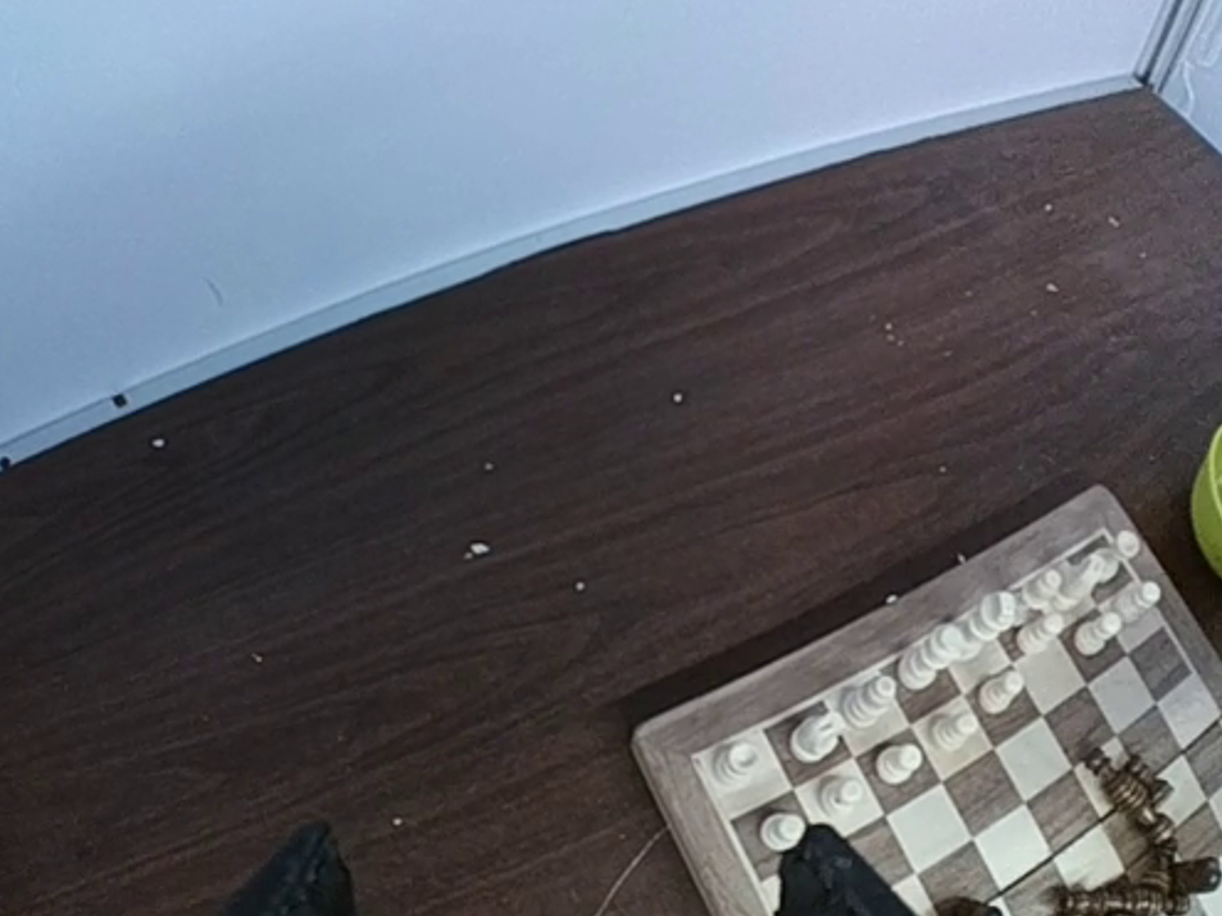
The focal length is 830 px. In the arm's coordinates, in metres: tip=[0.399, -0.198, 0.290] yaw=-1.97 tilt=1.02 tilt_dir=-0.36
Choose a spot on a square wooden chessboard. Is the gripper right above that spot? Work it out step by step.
Square wooden chessboard: at (1005, 820)
Where the gripper would land: (603, 914)
Offset right in the picture ~ 0.180 m
Offset up in the picture ~ 0.023 m
Picture right, in the arm's axes = (cos(yaw), sin(yaw)) = (cos(-1.97), sin(-1.97)) = (-0.389, -0.921)
Picture up, in the arm's axes = (-sin(yaw), cos(yaw)) = (0.921, -0.389)
Move = offset right * picture right + offset up * picture up = 0.180 * (-0.389, -0.921) + 0.023 * (0.921, -0.389) = (-0.049, -0.175) m
Target = tip + move = (0.399, -0.198) + (-0.049, -0.175) = (0.350, -0.373) m
Distance to move = sqrt((-0.049)**2 + (-0.175)**2) = 0.182 m
Lined up (within 0.02 m)? 0.182 >= 0.02, so no
